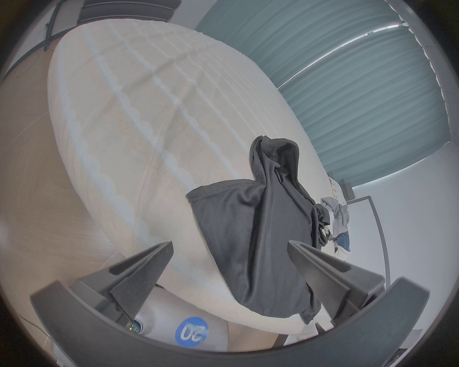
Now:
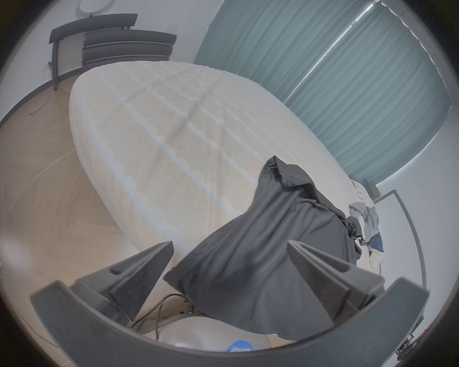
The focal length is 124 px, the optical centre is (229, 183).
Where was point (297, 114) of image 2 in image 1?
[288, 102]
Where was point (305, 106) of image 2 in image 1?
[299, 97]
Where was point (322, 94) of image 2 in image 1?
[319, 88]
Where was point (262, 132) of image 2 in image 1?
[240, 103]
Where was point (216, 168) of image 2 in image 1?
[170, 123]
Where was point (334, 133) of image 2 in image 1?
[322, 129]
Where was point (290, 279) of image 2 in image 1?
[238, 261]
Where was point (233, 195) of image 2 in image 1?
[182, 153]
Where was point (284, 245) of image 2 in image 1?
[236, 220]
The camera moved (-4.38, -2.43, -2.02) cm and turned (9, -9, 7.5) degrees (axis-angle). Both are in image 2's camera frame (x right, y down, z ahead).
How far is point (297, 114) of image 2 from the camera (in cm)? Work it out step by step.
Same point in image 1: (288, 102)
Lens distortion: too large to triangulate
Depth by eye ≈ 130.6 cm
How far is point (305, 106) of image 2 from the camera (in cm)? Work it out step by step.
Same point in image 1: (299, 97)
Lens distortion: too large to triangulate
Depth by eye ≈ 119.9 cm
